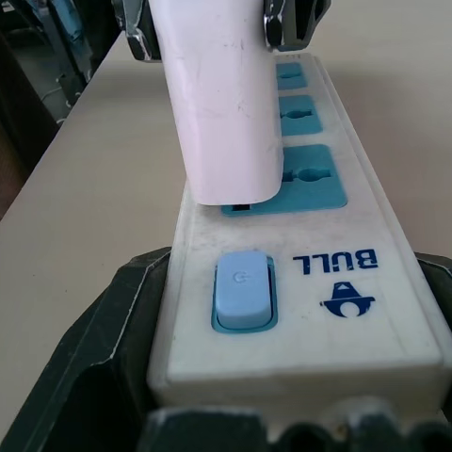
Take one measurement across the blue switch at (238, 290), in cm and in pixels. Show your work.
Actual span ≈ 1.1 cm
Edge pixels: (215, 290), (270, 290)
Apparent span = 270 − 215 = 55 px
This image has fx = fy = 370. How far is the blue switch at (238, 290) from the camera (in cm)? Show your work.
Distance from the camera = focal length × actual span ÷ apparent span = 370 × 1.1 ÷ 55 = 7.4 cm
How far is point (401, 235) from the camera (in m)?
0.084
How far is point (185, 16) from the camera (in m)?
0.070
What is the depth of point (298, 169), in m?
0.105
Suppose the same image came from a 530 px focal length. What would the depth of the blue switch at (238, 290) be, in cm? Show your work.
Distance from the camera = focal length × actual span ÷ apparent span = 530 × 1.1 ÷ 55 = 10.6 cm
